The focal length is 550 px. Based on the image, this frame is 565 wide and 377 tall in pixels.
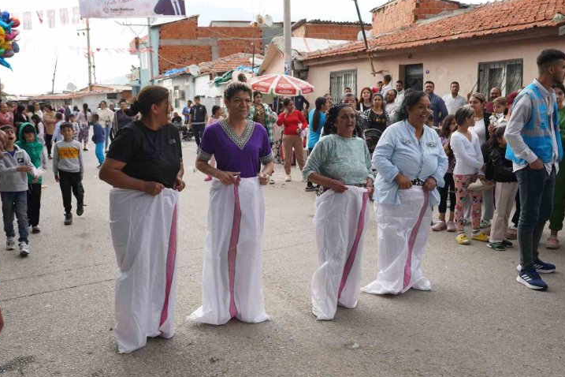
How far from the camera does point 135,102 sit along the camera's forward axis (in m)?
3.82

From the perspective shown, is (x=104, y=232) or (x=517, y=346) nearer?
(x=517, y=346)

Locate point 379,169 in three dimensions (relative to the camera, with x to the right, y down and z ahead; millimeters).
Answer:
(855, -170, 4841)

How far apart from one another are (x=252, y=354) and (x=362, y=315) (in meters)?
1.14

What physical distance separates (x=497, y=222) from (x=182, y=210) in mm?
4966

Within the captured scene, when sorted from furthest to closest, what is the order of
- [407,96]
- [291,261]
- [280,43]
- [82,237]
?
1. [280,43]
2. [82,237]
3. [291,261]
4. [407,96]

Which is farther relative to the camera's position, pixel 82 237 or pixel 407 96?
pixel 82 237

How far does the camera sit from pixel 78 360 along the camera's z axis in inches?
147

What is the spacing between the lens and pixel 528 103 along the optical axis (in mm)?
5064

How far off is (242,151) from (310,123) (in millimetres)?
6337

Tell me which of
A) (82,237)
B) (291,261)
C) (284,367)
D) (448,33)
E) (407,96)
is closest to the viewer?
(284,367)

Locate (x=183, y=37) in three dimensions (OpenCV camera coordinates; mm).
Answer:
(-7294, -11174, 40582)

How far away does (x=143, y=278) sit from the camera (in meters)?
3.79

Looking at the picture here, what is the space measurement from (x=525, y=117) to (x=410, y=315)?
7.05 feet

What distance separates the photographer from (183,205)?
31.4 feet

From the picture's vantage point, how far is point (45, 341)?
406cm

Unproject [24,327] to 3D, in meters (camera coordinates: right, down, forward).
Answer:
(-2.05, 1.10, 4.34)

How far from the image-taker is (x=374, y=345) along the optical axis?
12.9 feet

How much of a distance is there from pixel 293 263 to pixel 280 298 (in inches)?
45.4

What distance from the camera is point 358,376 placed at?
3.49 meters

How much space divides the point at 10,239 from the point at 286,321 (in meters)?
4.25

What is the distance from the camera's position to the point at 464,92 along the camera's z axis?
1284 cm

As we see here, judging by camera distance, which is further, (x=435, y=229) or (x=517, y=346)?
(x=435, y=229)
